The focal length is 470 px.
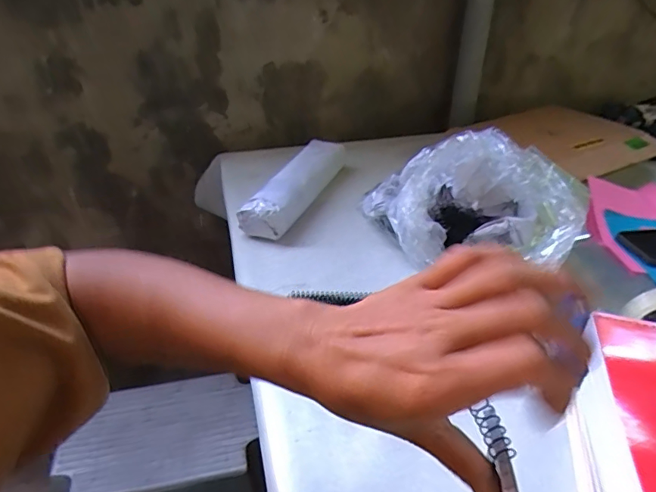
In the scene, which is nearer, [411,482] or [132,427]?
[411,482]

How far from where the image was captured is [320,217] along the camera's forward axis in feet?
2.580

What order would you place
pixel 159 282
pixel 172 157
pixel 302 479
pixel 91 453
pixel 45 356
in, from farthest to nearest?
pixel 172 157
pixel 91 453
pixel 302 479
pixel 159 282
pixel 45 356

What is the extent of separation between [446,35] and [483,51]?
9.0 centimetres

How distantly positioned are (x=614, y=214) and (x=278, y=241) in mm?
534

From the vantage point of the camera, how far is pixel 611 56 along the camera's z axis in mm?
1194

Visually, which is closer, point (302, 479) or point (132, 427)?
point (302, 479)

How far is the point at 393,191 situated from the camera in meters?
0.676

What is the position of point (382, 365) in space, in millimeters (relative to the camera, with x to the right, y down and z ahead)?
(24, 54, 210)

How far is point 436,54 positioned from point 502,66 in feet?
0.658

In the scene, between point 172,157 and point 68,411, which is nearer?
point 68,411

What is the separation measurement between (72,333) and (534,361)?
9.66 inches

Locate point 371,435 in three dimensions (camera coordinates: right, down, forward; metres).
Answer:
(0.041, 0.180, 0.444)

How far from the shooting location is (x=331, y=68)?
3.534 ft

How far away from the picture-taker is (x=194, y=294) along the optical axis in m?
0.288

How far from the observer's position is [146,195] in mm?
1108

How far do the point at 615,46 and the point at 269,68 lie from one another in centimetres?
86.1

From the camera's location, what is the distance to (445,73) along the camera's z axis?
3.684 feet

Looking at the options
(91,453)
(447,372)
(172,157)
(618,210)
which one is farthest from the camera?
(172,157)

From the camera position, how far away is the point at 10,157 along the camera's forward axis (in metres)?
0.991

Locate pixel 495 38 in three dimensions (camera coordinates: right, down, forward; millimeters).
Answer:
(390, -482, 1101)

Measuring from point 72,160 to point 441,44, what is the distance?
2.879 ft

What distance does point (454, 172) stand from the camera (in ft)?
1.938
